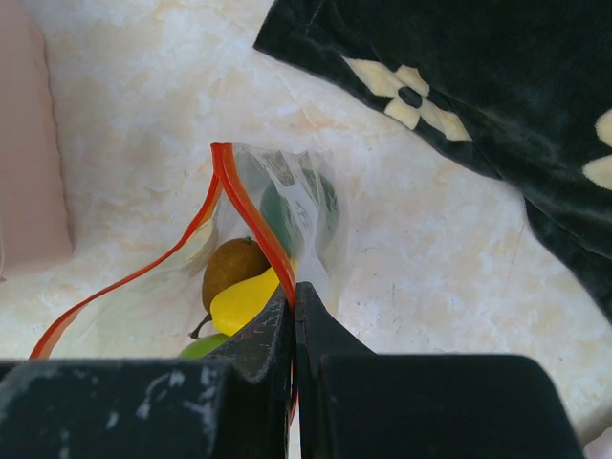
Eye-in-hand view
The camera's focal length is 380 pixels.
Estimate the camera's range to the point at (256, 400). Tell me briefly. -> About 4.5 cm.
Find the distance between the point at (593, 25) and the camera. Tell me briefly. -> It's roughly 23.8 cm from the lens.
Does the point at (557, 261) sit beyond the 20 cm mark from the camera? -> Yep.
